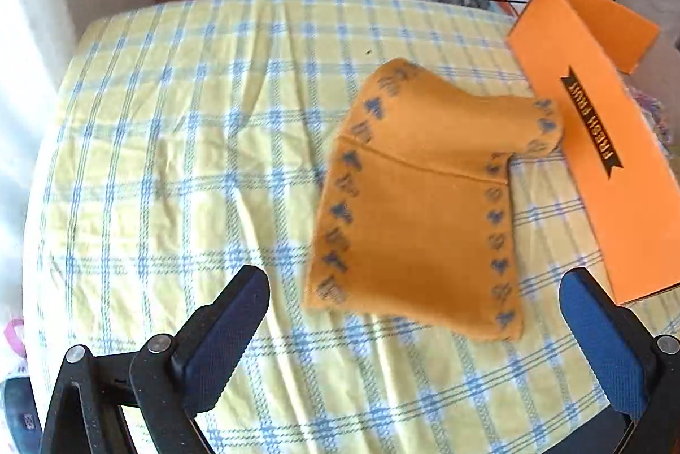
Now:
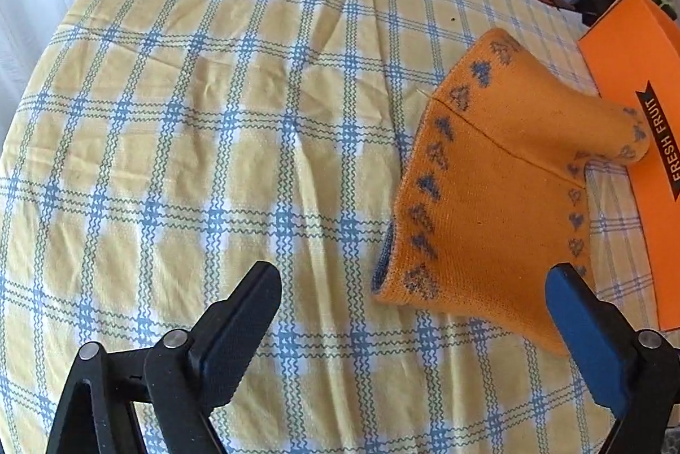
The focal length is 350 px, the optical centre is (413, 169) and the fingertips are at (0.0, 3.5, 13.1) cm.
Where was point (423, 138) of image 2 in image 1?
[333, 173]
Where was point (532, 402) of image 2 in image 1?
[467, 383]
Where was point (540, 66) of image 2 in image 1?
[440, 84]
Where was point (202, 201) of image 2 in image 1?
[177, 251]
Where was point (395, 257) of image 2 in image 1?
[309, 274]
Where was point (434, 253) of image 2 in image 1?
[344, 266]
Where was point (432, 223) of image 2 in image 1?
[347, 242]
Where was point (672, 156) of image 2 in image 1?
[600, 135]
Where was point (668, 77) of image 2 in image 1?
[587, 58]
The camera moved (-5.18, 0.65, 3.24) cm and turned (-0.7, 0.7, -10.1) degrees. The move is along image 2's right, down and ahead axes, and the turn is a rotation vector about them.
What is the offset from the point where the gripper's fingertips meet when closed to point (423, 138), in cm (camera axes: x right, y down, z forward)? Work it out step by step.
Same point in image 1: (333, 173)
Lens distortion: small
With the camera's turn undone = (333, 173) rotated by (0.7, -0.7, 10.1) degrees = (329, 154)
Parallax in x = 329 − 423 = -94 px
Pixels from centre = 329 − 413 = -84 px
Depth = (focal length × move right − pixels from centre × move ahead) ÷ parallax = (350 × (-5.18) − (-84) × 3.24) ÷ (-94) = (-1813 − (-272.16)) ÷ (-94) = -1540.84 ÷ (-94) = 16.4 cm
Right of the camera = (x − centre x) × depth ÷ focal length = (423 − 413) × 16.4 ÷ 350 = 0.5 cm
Down from the camera = (y − centre y) × depth ÷ focal length = (138 − 169) × 16.4 ÷ 350 = -1.5 cm
Offset = (right, down, depth) − fingertips = (0.5, -1.5, 16.4) − (0.0, 3.5, 13.1) = (0.5, -5.0, 3.3) cm
Between the fingers? no
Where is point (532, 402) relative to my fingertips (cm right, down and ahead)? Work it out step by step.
Same point in image 1: (467, 383)
Lens distortion: too large to triangulate
Estimated depth ≈ 13.7 cm
Right of the camera ≈ 5.9 cm
Down from the camera ≈ 11.5 cm
Offset = (right, down, depth) − fingertips = (5.9, 11.5, 13.7) − (0.0, 3.5, 13.1) = (5.9, 8.0, 0.6) cm
Between the fingers? no
